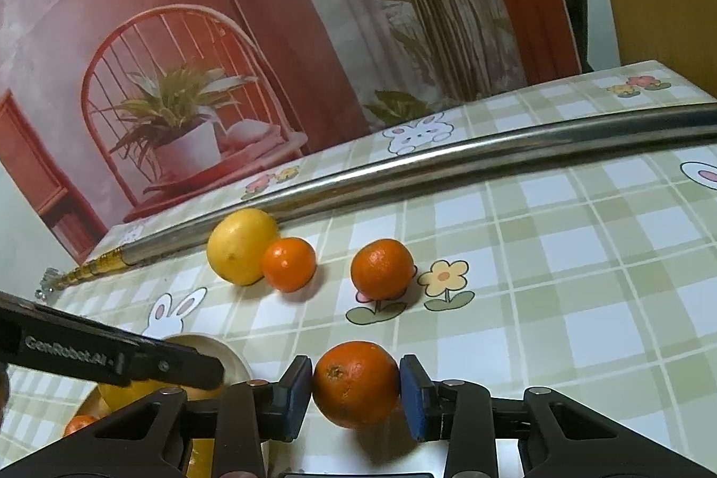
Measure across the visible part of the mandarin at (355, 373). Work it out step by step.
Actual size: about 3.2 cm
Edges: (354, 341), (357, 428)
Size in pixels = sqrt((357 - 354)^2 + (428 - 341)^2) = 87 px
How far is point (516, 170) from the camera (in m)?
0.275
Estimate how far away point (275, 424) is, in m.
0.095
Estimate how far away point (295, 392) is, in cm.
10.8
